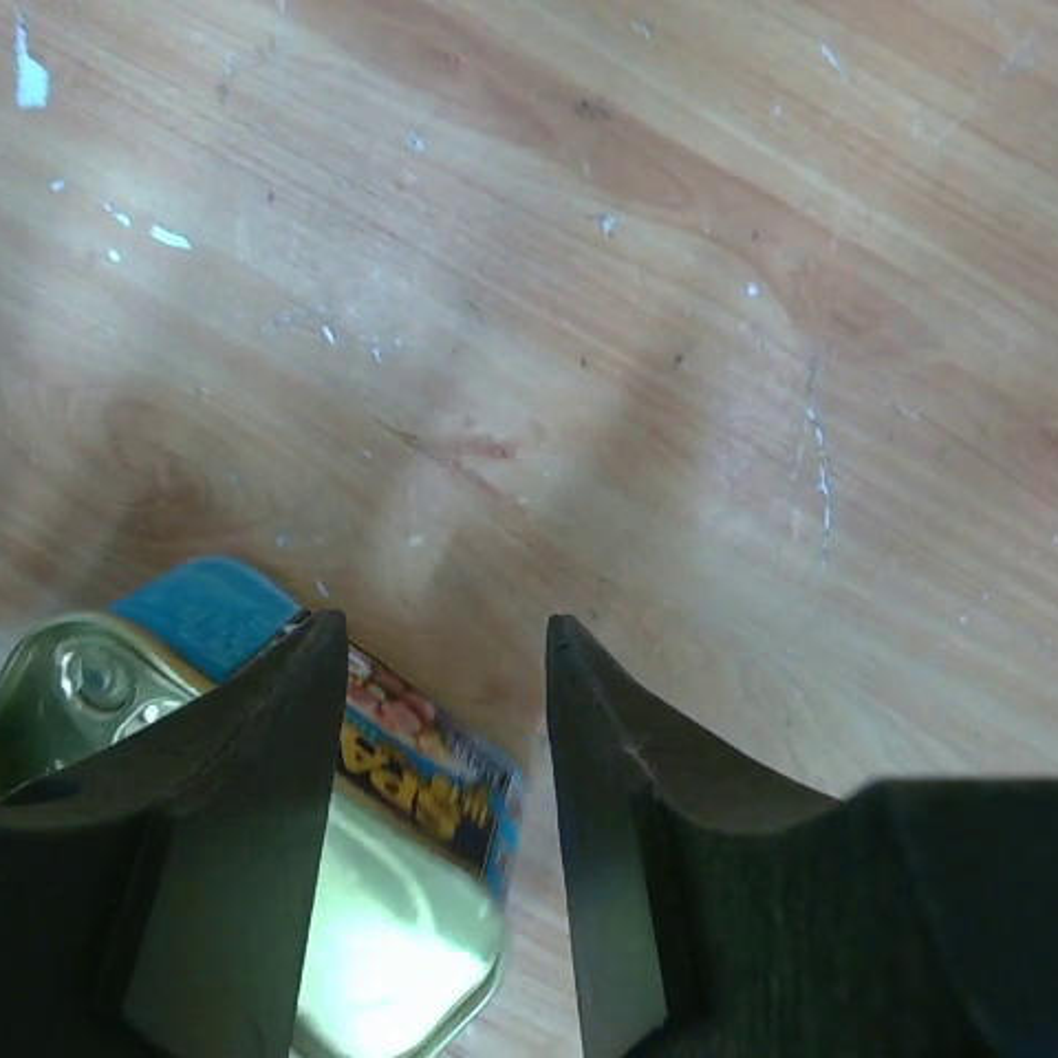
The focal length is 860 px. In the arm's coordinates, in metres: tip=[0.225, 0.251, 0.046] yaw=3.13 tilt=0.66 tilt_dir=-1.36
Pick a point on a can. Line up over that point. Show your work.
Can: at (406, 946)
Where the gripper would land: (477, 580)
Gap right in the image ≈ -0.004 m
Gap up in the image ≈ -0.054 m
Image right, in the arm's axes = (cos(yaw), sin(yaw)) = (cos(3.13), sin(3.13)) = (-1.000, 0.012)
Image up, in the arm's axes = (-sin(yaw), cos(yaw)) = (-0.012, -1.000)
Move = gap right · image right + gap up · image up = -0.004 · (-1.000, 0.012) + (-0.054) · (-0.012, -1.000) = (0.005, 0.054) m
Target = tip + move = (0.225, 0.251) + (0.005, 0.054) = (0.230, 0.305) m
Distance to move = √(0.005² + 0.054²) = 0.054 m
Already lined up (within 0.02 m)? 0.054 ≥ 0.02, so no
